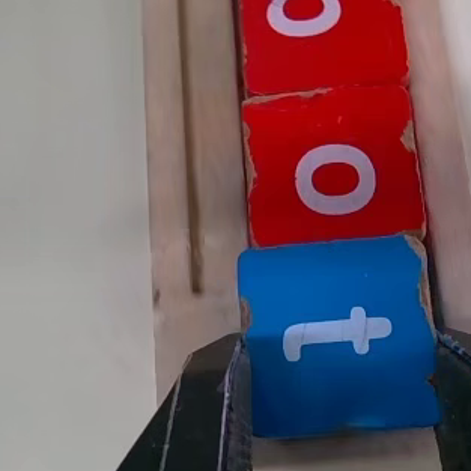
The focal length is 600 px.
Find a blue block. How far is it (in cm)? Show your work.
Pixel: (340, 337)
Endpoints: (246, 346), (432, 329)
Size in the image = √((432 − 246)² + (346 − 329)²) = 187 px
Physical size ≈ 2.9 cm
Depth = focal length × physical size / size in the image = 600 × 2.9 / 187 = 9.3 cm
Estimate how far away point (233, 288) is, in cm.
10.9
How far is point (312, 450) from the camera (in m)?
0.106
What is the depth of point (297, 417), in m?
0.092
